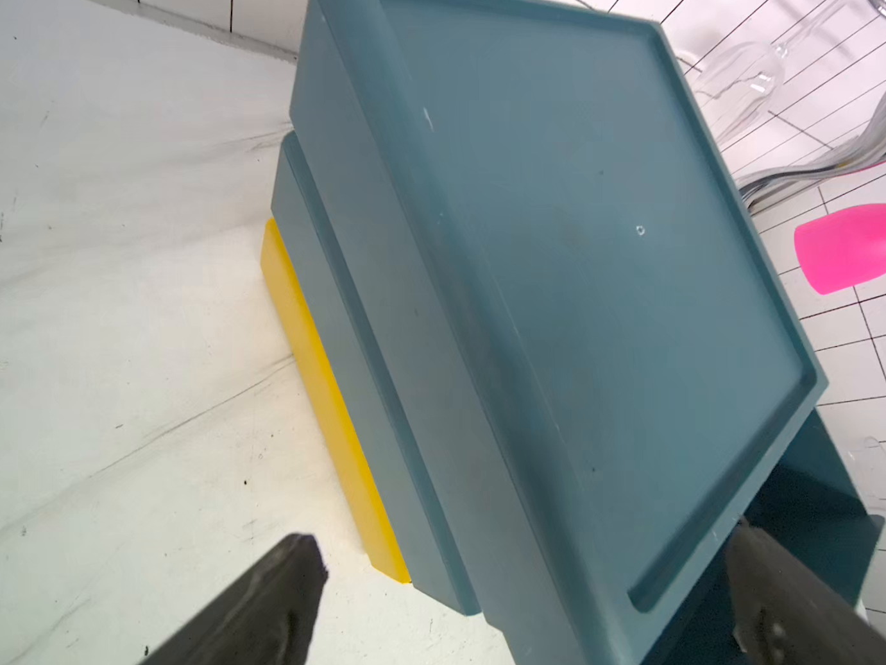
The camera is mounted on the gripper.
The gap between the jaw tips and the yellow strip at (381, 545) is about 170 millimeters.
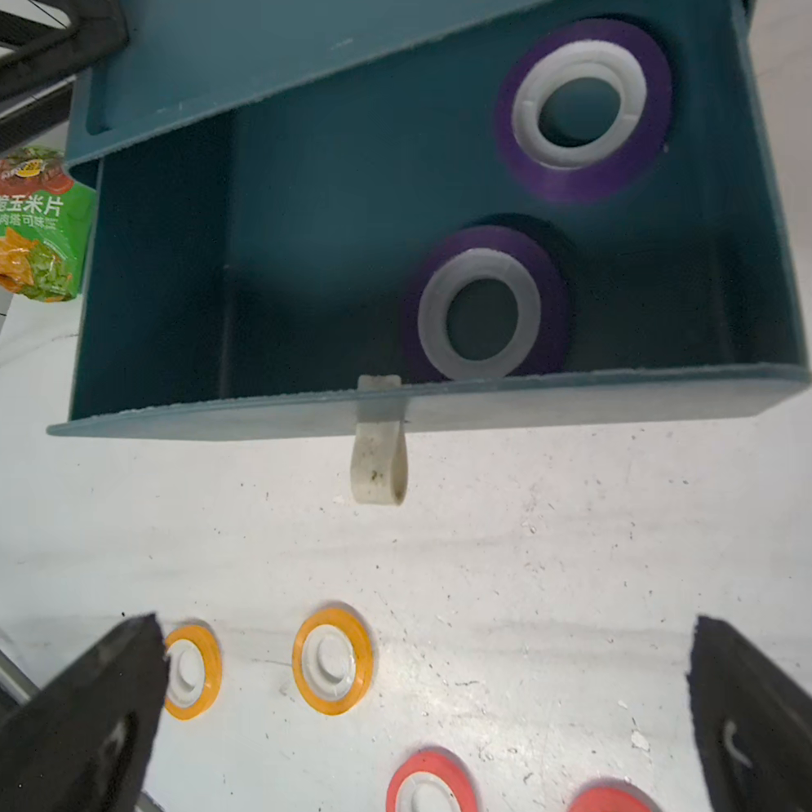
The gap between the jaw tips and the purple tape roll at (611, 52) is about 176 millimeters.
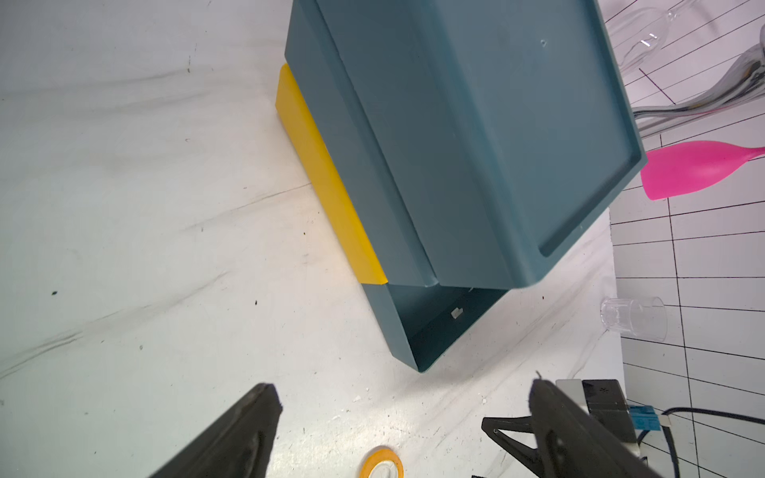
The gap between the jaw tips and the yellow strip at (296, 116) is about 241 millimeters.
